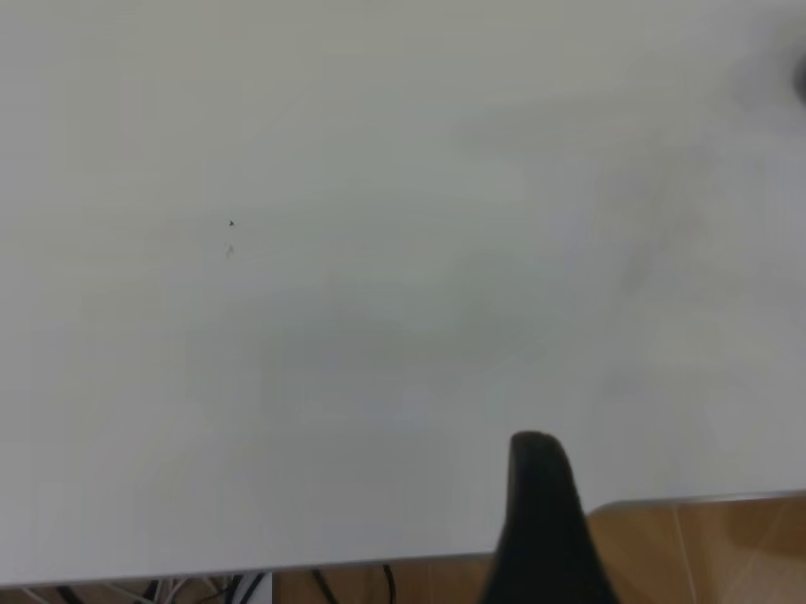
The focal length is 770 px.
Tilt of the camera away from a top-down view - 26 degrees
